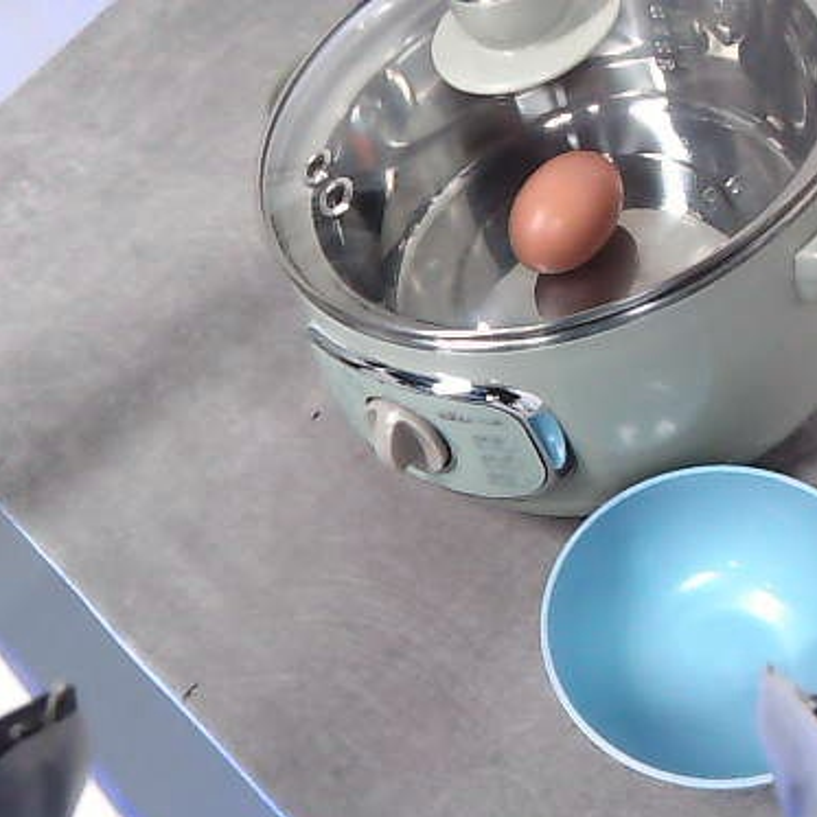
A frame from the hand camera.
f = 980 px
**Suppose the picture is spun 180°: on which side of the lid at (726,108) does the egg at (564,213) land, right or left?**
right

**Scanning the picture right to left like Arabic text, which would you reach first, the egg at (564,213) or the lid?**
the lid

